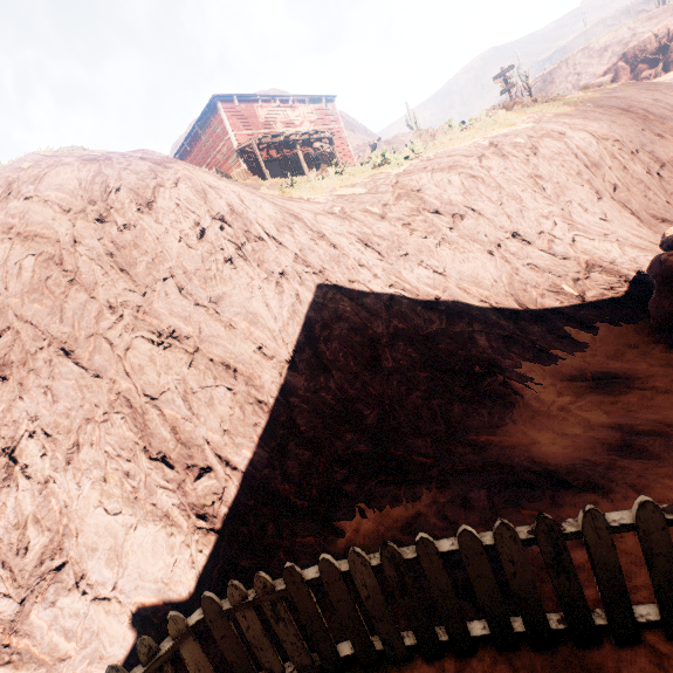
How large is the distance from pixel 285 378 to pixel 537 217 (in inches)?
257

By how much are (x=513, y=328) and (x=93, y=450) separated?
683 centimetres

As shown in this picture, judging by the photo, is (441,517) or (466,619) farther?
(441,517)

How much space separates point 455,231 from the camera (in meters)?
7.84

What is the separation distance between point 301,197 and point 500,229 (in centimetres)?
469

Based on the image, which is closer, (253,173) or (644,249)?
(644,249)

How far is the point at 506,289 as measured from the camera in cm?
733

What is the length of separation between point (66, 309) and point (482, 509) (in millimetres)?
6472

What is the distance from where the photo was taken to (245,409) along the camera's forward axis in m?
5.26

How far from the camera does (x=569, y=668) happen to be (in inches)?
96.1

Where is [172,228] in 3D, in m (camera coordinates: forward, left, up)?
(6.49, 2.88, 1.89)

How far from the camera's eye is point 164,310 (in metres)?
5.83

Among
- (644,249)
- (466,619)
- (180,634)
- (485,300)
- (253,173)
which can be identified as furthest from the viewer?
(253,173)

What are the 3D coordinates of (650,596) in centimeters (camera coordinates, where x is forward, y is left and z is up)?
(267, -217, -181)

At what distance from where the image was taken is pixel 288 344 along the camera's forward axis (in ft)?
19.5

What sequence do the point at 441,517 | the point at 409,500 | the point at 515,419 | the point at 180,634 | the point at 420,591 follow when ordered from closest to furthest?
the point at 180,634, the point at 420,591, the point at 441,517, the point at 409,500, the point at 515,419

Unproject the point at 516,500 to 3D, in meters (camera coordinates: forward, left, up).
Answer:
(3.92, -1.85, -1.69)

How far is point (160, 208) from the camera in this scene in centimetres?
663

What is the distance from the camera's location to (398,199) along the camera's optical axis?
840cm

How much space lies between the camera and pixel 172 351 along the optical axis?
18.1ft

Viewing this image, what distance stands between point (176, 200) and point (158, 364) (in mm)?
3214

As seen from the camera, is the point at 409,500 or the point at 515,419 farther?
the point at 515,419

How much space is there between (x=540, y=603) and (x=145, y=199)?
7662 millimetres
